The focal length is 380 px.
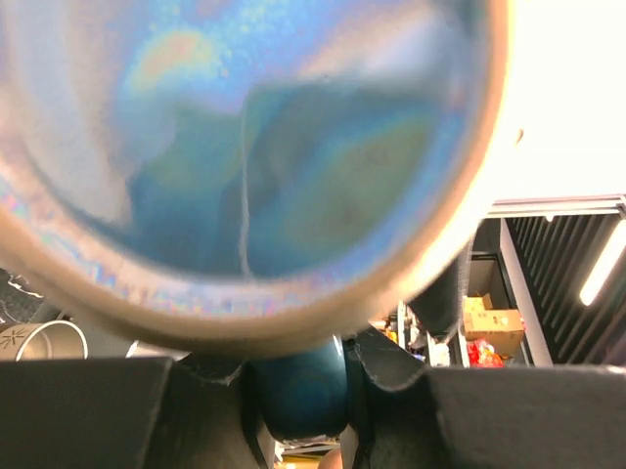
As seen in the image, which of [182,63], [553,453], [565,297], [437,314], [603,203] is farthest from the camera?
[565,297]

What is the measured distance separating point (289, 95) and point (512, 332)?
4.098m

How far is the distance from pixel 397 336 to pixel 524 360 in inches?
48.80

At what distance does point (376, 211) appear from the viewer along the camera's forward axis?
0.070m

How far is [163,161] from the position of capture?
0.069 meters

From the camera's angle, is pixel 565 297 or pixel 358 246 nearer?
pixel 358 246

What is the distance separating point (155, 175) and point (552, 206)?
3.286 feet

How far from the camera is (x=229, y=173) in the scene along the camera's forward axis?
69mm

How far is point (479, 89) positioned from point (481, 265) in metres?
4.623

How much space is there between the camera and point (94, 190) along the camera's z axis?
70mm

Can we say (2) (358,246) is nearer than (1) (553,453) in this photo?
No

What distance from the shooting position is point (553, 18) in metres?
0.627

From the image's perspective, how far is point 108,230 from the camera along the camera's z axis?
71mm

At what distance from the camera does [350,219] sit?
7.0 centimetres

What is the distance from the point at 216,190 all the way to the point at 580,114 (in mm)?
890

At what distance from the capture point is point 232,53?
0.224ft

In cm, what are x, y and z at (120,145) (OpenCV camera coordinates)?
(-3.5, -1.7, 6.9)

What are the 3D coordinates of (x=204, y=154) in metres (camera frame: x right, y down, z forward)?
(-0.020, -0.015, 0.069)

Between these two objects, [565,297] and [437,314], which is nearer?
[437,314]

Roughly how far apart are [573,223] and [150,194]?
154.70 inches

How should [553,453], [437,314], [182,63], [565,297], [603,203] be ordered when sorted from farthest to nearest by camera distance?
[565,297] → [603,203] → [437,314] → [182,63] → [553,453]

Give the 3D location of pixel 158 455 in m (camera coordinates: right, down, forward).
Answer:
(-0.015, 0.021, 0.036)

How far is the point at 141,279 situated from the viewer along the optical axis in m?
0.069
